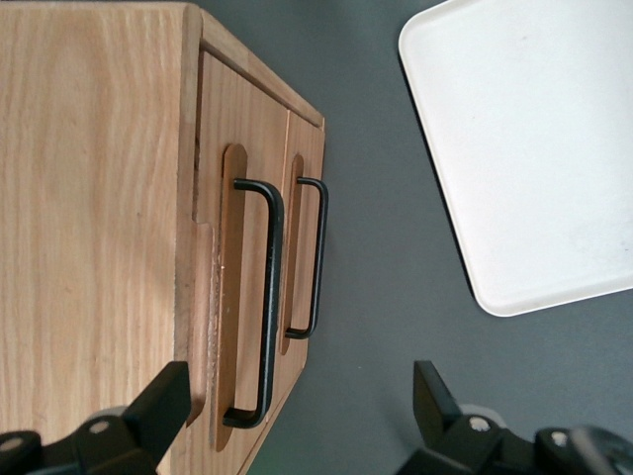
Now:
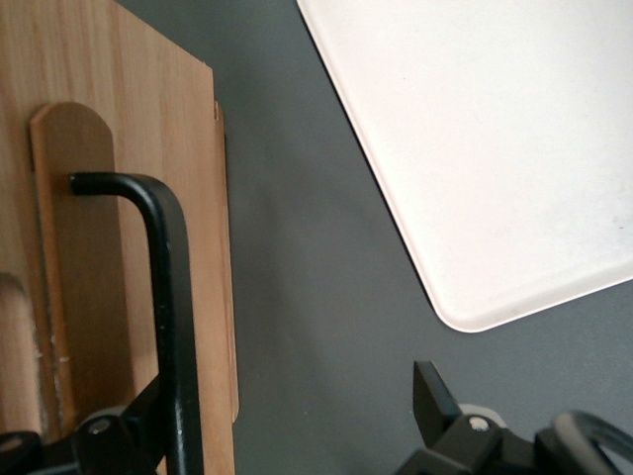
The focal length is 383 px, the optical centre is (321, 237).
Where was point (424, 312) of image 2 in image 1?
[466, 296]
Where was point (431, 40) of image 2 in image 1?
[499, 90]
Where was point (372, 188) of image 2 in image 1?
[437, 197]
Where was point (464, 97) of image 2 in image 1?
[519, 137]
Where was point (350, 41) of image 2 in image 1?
[436, 83]
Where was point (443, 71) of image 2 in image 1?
[505, 115]
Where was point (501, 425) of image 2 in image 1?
on the gripper
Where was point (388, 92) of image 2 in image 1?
[460, 126]
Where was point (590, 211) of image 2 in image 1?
[605, 234]
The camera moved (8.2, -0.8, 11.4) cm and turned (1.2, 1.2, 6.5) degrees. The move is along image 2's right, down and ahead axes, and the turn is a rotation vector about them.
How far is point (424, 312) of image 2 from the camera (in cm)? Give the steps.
Match in image 1: (466, 296)
Lens distortion: small
Corrected for the turn = (466, 296) rotated by (-1.2, -1.2, -6.5) degrees = (463, 287)
Shift in x = 463 - 424 = 39 px
Pixels from centre = 463 - 321 = 142 px
Depth = (focal length · move right - pixels from centre · move ahead) / shift = (383 · 8.2 - 142 · 11.4) / 39 = (3140.6 - 1618.8) / 39 = 1521.8 / 39 = 39.0 cm
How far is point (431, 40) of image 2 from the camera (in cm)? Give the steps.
Match in image 1: (499, 90)
Lens distortion: small
Corrected for the turn = (499, 90) rotated by (-1.2, -1.2, -6.5) degrees = (471, 82)
Shift in y = 82 - 40 = 42 px
Pixels from centre = 82 - 237 = -155 px
Depth = (focal length · move down - pixels from centre · move ahead) / shift = (383 · (-0.8) - (-155) · 11.4) / 42 = (-306.4 - (-1767)) / 42 = 1460.6 / 42 = 34.8 cm
